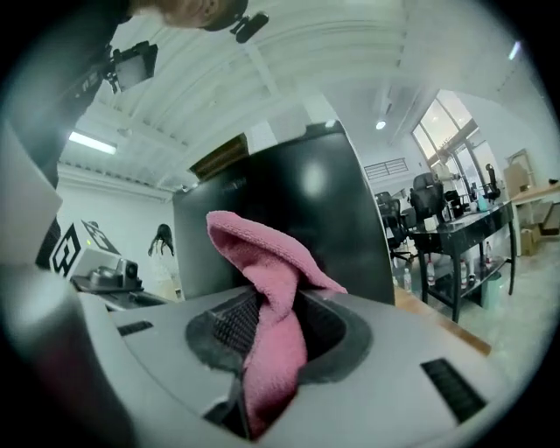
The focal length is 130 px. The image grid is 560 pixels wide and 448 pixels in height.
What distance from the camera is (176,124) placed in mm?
1406

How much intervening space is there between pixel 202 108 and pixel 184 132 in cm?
53.6

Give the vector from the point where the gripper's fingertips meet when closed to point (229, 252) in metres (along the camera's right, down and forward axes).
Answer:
(-0.037, -0.025, 0.006)

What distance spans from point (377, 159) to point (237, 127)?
7.316 metres

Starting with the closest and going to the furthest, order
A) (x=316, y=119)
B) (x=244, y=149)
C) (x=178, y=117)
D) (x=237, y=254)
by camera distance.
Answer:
(x=237, y=254) → (x=316, y=119) → (x=178, y=117) → (x=244, y=149)

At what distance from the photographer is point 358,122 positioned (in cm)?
427.0

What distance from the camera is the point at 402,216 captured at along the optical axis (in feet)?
5.043

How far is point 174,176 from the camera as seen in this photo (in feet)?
7.088

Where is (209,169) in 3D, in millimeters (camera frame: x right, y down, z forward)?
(-1412, -1054, 2395)

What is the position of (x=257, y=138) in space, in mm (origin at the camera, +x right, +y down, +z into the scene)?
(-337, -1287, 1848)

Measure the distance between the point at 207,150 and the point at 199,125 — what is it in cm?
43.2

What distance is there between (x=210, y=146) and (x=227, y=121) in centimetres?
51.5

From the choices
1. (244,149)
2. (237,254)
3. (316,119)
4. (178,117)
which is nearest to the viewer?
(237,254)

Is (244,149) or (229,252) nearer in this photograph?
(229,252)

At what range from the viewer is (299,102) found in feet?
4.527

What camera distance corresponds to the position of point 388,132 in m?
4.712

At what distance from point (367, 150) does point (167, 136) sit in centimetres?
823.8

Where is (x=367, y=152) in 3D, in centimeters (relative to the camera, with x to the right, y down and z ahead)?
(477.2, -370.9, 588.1)

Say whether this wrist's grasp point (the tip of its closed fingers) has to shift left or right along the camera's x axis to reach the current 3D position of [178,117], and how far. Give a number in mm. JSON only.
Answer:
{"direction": "left", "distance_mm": 1429}

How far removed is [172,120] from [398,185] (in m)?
8.961

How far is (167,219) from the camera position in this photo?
109.18 inches

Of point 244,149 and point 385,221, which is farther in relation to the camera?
point 244,149

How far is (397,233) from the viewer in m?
1.587

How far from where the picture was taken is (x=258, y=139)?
1.859m

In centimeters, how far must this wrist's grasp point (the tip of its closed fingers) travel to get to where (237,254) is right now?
3.9
